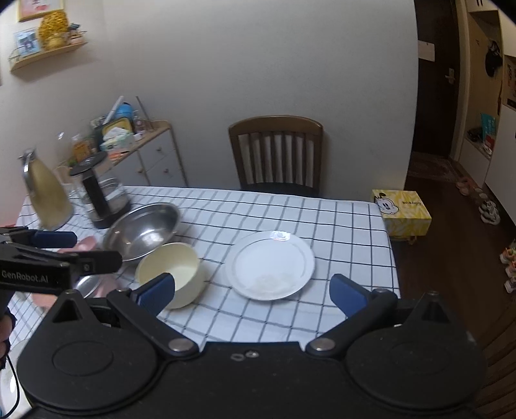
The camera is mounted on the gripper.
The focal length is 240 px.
Would the white plate at (269, 264) be too wide for fingers opened to 30 cm?
(1) Yes
(2) No
2
versus the white plate at (269, 264), is the yellow tissue box at (401, 211) farther or closer in camera depth?
(1) farther
(2) closer
1
in this photo, which way does the yellow tissue box at (401, 211) have to slide to end up at the large steel bowl at (143, 230): right or left?
(1) right
(2) left
2
With the cream bowl at (186, 267) as the reference, is the white plate at (269, 264) to its left or right in the image?
(1) right
(2) left
1
